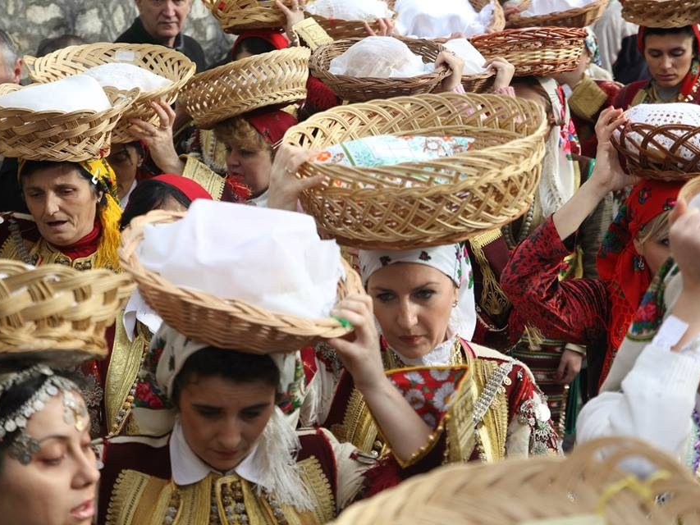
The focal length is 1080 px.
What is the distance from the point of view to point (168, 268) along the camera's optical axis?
2343 millimetres

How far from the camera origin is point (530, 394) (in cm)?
327

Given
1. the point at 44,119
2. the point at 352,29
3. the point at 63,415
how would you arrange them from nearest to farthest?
the point at 63,415 < the point at 44,119 < the point at 352,29

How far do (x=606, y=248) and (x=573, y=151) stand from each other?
1705 mm

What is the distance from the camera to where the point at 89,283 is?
2219mm

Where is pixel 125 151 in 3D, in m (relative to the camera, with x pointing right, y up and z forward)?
(-1.02, 0.51, 4.91)

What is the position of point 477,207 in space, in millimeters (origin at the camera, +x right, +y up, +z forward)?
(322, 138, 2723)

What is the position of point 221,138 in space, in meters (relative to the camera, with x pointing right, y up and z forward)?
(-0.62, 0.59, 5.15)

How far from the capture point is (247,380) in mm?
2681

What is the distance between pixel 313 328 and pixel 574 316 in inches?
66.8

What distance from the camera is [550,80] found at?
5379mm

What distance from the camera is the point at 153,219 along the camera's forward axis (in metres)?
2.66

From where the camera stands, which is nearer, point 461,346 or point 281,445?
point 281,445

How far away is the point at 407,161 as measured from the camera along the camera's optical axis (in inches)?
114

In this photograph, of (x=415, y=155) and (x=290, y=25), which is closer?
(x=415, y=155)

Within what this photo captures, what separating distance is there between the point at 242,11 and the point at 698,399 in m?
4.14

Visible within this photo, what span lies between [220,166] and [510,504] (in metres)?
3.88

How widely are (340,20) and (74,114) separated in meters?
2.25

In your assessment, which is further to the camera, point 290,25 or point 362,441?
point 290,25

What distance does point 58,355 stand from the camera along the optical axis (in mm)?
2395

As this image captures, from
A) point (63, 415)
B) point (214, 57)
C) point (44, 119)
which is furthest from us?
point (214, 57)

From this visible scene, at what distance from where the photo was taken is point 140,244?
98.9 inches

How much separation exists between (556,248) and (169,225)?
5.19ft
